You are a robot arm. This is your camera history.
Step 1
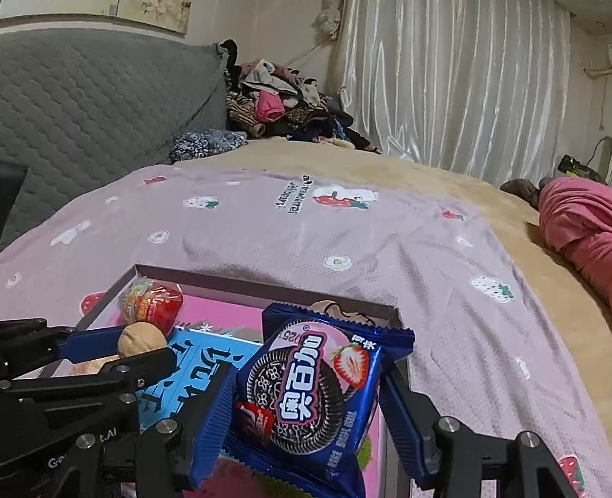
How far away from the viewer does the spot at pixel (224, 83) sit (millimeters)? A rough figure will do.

1440 mm

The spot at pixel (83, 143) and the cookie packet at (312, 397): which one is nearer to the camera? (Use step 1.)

the cookie packet at (312, 397)

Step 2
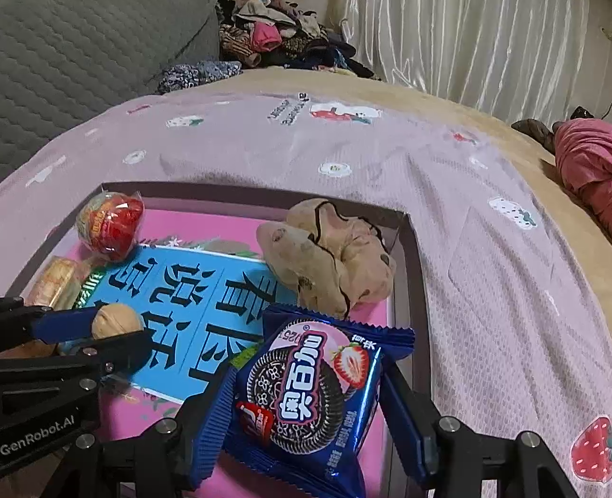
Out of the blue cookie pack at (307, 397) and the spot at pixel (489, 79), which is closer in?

the blue cookie pack at (307, 397)

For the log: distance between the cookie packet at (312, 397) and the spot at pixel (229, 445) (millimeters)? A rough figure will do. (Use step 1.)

41 mm

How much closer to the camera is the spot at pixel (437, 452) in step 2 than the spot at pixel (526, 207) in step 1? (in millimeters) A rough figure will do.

989 mm

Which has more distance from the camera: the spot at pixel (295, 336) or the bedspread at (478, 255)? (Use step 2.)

the bedspread at (478, 255)

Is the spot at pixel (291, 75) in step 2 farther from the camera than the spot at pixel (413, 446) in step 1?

yep

